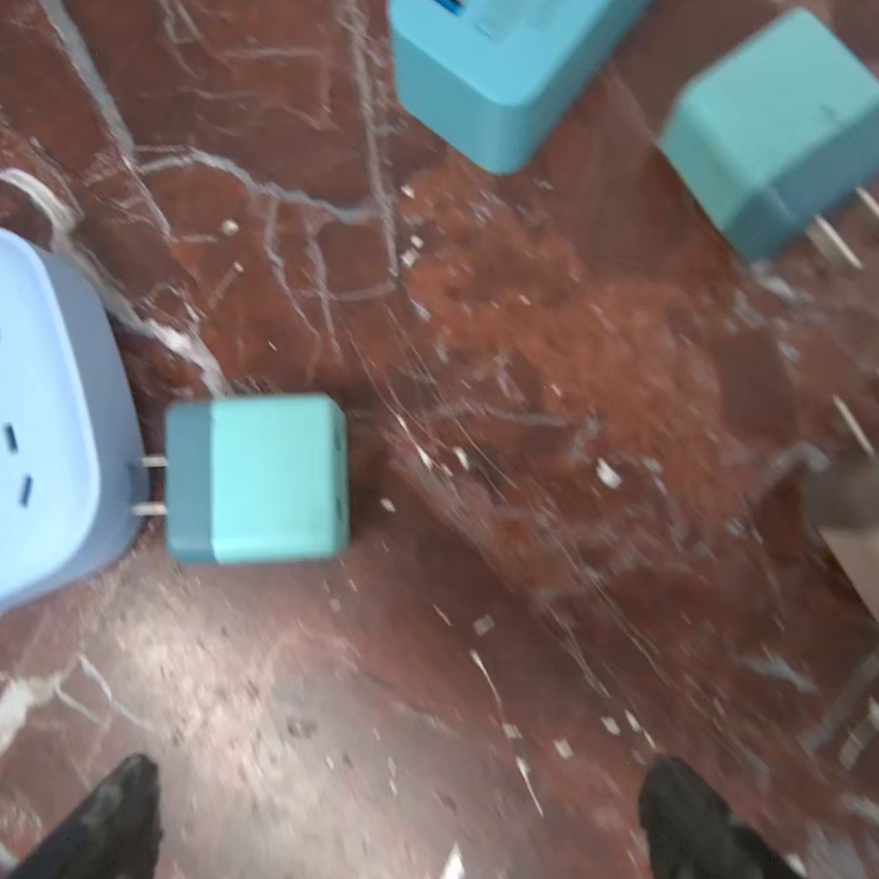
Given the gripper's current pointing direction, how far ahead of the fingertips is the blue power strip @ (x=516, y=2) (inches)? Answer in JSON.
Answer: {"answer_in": 5.0}
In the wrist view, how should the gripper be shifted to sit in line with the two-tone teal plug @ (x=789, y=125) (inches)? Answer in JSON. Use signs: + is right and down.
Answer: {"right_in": 4.1, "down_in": -3.5}
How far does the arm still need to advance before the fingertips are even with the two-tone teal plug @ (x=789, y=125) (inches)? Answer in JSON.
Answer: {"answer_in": 4.2}
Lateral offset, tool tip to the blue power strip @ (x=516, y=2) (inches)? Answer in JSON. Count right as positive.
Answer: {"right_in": 1.4}
